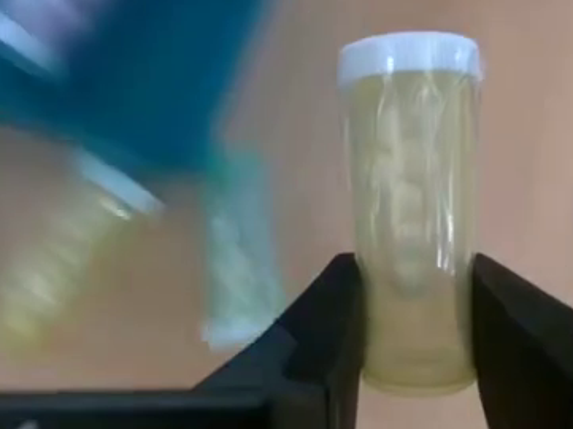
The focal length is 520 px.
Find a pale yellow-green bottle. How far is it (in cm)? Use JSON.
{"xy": [410, 75], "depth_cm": 10.2}
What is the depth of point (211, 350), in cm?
17.4
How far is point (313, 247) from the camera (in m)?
0.19
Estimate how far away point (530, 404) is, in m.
0.07
